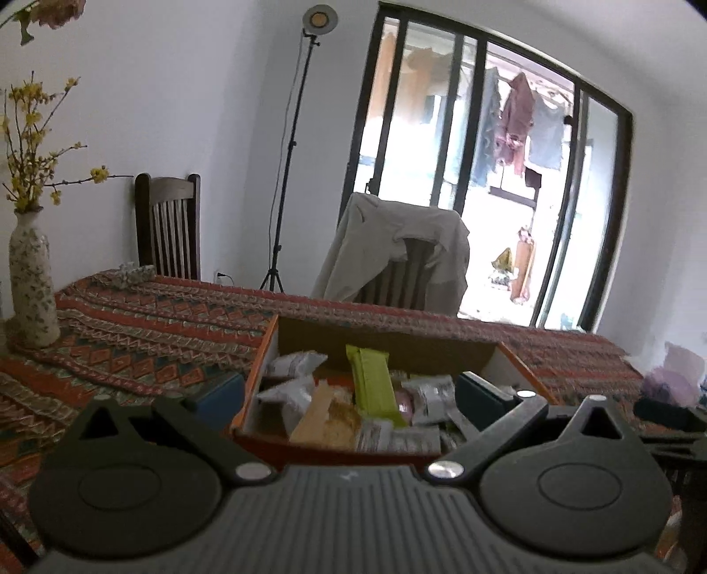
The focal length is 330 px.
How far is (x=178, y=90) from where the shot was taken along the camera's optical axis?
0.774 metres

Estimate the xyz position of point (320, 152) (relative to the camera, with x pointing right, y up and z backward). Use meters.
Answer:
(-0.183, 0.836, -1.823)

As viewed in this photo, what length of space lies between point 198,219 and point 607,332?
321.3 centimetres

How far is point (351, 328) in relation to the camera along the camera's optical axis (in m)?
0.439

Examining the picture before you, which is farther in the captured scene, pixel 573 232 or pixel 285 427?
pixel 573 232

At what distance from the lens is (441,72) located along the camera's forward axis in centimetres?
187.6

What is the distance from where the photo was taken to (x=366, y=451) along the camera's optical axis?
0.735 feet

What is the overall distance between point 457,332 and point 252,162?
161.5cm

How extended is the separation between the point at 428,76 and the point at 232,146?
145.6cm

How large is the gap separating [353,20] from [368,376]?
7.227 ft

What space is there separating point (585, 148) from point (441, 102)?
4.165ft

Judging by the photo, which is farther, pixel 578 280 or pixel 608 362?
pixel 578 280

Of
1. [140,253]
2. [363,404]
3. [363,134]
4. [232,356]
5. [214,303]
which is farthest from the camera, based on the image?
[363,134]

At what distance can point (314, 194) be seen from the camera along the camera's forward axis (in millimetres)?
1885

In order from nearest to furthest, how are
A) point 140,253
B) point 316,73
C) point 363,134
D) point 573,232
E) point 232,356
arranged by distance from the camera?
point 232,356 → point 140,253 → point 316,73 → point 363,134 → point 573,232

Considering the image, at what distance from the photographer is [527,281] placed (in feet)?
12.222

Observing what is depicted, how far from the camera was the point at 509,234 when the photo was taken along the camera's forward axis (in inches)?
147.12

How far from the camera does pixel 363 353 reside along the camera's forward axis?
40.1 cm

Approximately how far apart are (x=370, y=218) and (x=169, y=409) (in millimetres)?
1193

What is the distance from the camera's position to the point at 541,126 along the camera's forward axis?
251.4 cm

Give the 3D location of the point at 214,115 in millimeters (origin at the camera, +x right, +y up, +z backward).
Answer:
(-553, 726, -1117)

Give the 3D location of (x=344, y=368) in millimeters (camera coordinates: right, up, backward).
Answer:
(-9, -104, -455)

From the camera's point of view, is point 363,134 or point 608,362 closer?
point 608,362
